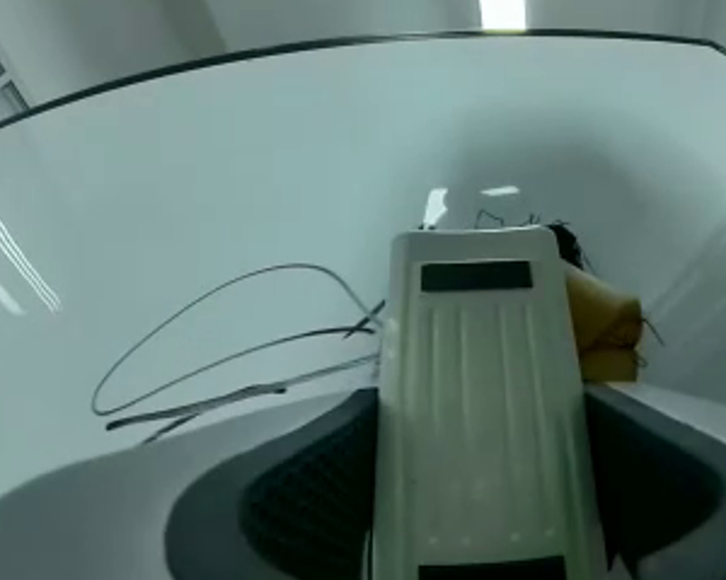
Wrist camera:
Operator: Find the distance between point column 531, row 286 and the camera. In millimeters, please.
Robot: The camera is 92 millimeters from point column 531, row 286.
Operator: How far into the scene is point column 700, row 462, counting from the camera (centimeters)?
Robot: Point column 700, row 462 sits about 4.3 centimeters away.
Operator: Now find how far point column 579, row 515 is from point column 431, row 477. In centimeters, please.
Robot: Approximately 3.7 centimeters.
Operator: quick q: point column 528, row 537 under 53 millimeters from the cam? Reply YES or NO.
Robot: NO
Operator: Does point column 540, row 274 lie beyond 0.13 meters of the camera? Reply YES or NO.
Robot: NO
